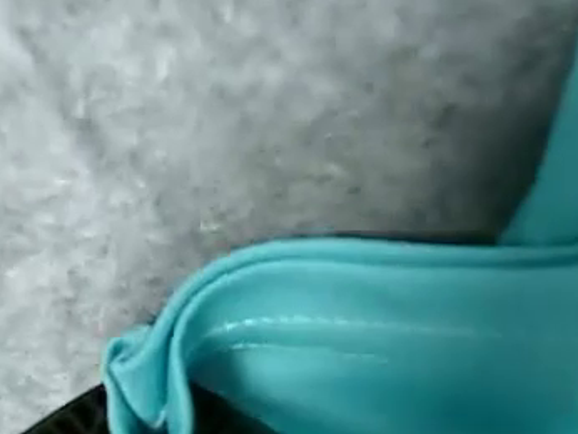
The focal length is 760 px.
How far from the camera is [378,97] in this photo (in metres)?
0.110

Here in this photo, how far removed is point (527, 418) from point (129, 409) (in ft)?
0.207

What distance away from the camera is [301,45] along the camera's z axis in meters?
0.106

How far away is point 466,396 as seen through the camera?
124 millimetres

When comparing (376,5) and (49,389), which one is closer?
(376,5)

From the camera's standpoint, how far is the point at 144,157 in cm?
11.1

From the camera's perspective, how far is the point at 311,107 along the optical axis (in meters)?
0.110

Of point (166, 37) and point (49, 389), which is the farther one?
point (49, 389)

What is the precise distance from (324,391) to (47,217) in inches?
2.07

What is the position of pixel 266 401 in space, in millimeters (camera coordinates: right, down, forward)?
(-4, 30, 124)

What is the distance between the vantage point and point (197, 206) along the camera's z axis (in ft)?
0.379

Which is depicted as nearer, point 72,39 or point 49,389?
point 72,39

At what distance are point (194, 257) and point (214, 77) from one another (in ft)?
0.094

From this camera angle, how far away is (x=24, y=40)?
10.2 cm

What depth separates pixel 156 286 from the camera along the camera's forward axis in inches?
4.76

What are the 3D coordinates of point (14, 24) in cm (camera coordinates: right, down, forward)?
(-3.7, -2.6, 10.1)

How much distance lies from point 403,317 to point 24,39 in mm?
69

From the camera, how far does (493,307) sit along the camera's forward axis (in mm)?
117

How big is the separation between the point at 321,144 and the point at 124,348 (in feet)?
0.153

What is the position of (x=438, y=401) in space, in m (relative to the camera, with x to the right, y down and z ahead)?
(0.024, 0.030, 0.125)

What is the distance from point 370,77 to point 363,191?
0.056ft
